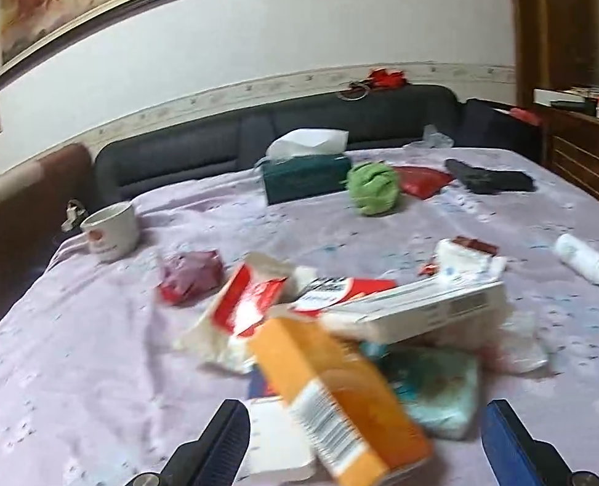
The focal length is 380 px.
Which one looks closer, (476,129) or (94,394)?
(94,394)

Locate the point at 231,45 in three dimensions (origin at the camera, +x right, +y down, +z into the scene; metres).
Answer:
(-0.368, -0.983, 1.687)

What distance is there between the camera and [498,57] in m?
1.56

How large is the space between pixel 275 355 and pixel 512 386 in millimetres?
150

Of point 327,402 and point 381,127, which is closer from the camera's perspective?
point 327,402

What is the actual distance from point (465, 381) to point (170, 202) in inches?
23.11

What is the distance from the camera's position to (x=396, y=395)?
0.628 ft

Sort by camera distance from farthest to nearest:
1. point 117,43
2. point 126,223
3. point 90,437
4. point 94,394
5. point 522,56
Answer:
point 117,43 → point 522,56 → point 126,223 → point 94,394 → point 90,437

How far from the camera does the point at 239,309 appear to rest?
0.28 m

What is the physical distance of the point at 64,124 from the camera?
6.124 ft

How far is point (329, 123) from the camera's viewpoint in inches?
61.61

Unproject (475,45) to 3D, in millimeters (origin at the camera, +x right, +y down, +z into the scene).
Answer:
(807, -1030, 1561)

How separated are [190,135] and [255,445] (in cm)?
167.6

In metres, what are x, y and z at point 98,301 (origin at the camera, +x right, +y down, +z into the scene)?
(-0.243, 0.058, 0.404)

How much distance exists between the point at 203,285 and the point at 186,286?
1.9 cm

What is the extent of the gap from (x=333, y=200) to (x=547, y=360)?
1.305 feet

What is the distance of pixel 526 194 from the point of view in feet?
1.63

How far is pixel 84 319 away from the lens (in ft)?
1.21

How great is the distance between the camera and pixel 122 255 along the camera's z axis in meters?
0.51

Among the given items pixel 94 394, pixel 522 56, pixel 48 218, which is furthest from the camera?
pixel 48 218

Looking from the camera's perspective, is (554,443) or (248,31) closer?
(554,443)

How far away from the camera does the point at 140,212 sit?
25.23 inches

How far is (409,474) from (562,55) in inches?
61.21
